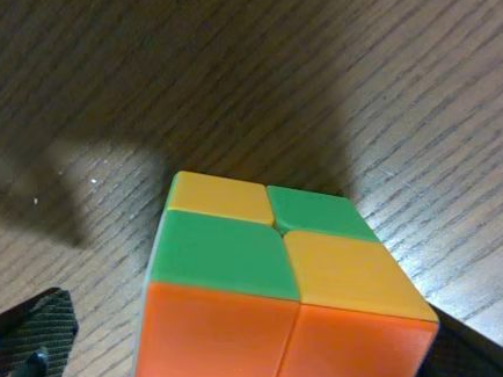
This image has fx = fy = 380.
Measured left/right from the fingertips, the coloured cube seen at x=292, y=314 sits 10mm right.
